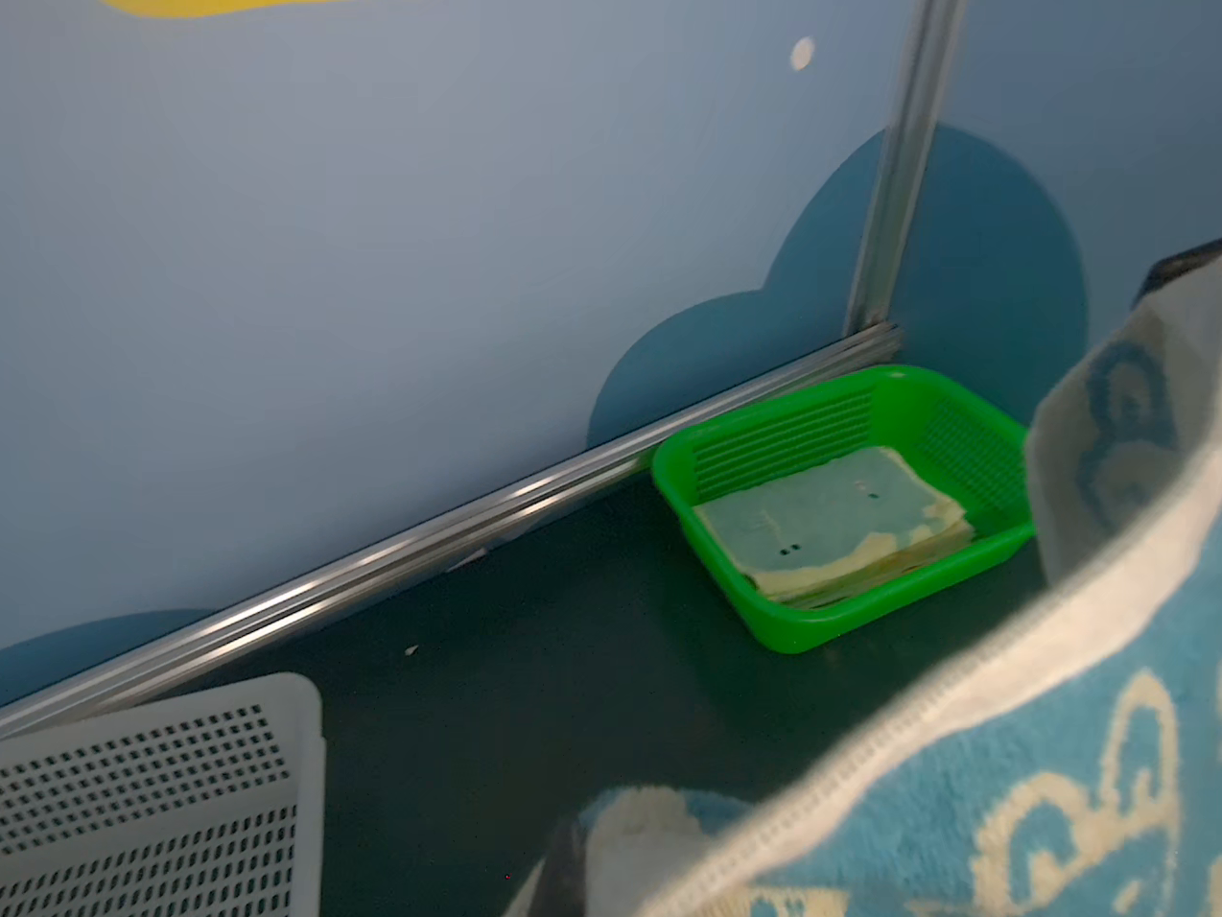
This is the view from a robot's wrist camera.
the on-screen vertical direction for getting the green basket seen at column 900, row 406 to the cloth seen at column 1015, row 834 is down
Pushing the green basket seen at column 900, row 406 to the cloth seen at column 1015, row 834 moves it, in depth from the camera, closer
